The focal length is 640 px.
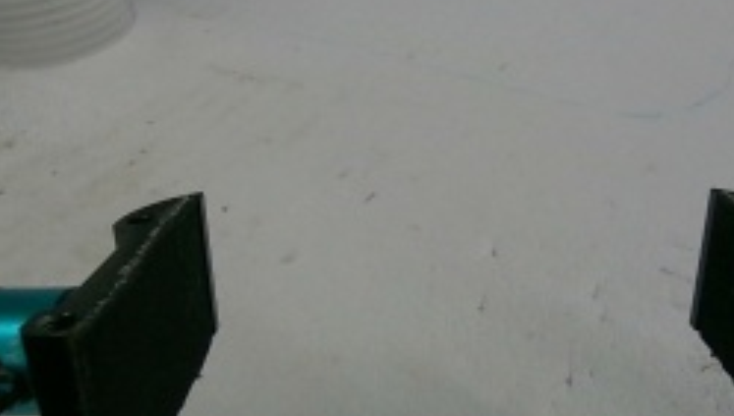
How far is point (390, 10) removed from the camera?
0.293 m

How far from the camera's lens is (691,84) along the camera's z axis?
223 millimetres

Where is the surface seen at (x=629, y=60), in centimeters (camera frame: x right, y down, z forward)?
(10.0, -5.6, 24.0)

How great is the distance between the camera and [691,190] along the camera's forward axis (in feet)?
0.599

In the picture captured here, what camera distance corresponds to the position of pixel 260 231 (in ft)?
0.614

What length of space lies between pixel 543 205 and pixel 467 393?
0.219 feet

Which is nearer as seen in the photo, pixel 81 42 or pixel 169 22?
pixel 81 42

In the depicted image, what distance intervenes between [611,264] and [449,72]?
0.359 ft

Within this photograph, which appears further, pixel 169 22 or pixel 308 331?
pixel 169 22

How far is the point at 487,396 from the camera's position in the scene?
0.458 feet

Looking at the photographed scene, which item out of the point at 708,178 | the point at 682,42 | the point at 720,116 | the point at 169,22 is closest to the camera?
the point at 708,178

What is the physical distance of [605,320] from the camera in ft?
0.497

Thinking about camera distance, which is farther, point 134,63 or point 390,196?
point 134,63

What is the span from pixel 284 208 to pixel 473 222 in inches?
2.23

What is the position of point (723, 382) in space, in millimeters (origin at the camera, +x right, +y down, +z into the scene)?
(77, 38, 136)

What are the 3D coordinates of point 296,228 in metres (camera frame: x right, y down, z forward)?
(-0.020, 0.006, 0.187)

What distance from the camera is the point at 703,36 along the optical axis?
0.247 m

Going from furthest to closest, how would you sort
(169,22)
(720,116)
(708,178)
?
(169,22), (720,116), (708,178)

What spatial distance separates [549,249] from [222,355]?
3.47 inches

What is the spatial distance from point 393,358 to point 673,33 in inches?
7.39

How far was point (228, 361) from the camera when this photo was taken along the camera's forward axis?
0.153 meters

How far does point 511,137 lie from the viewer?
8.26 inches

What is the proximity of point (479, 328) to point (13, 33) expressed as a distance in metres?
0.237
